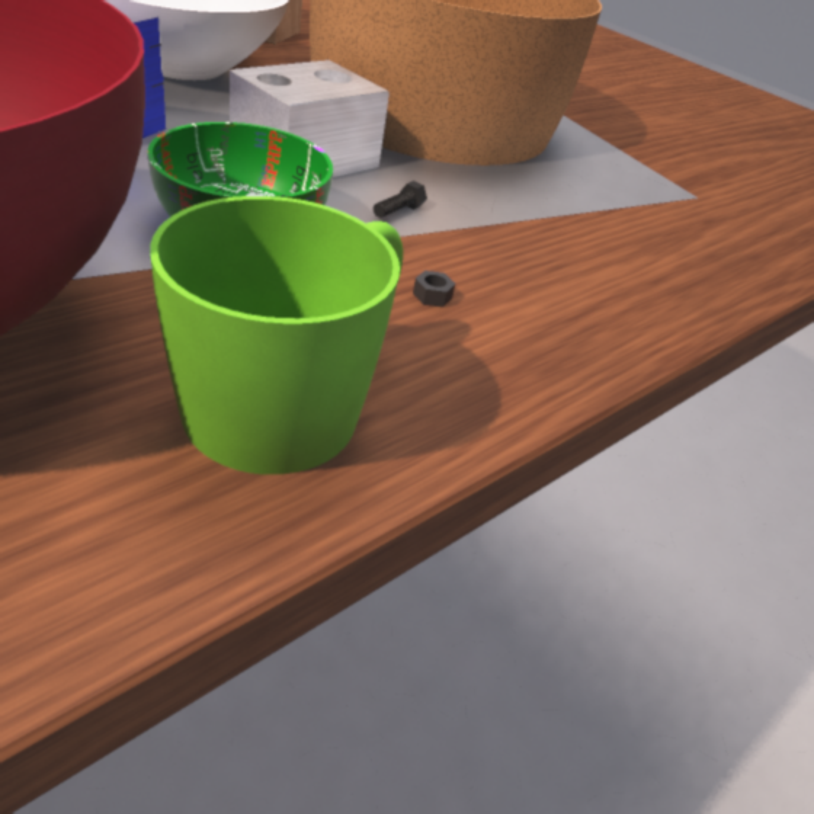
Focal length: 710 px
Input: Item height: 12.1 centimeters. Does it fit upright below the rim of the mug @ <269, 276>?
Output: no
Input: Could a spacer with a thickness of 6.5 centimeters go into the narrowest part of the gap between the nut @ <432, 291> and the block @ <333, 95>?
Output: yes
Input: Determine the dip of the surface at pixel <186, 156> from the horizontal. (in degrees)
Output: 77
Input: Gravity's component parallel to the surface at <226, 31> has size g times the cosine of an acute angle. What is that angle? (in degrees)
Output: 27
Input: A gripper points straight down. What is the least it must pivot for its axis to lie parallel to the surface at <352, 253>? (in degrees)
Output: 3
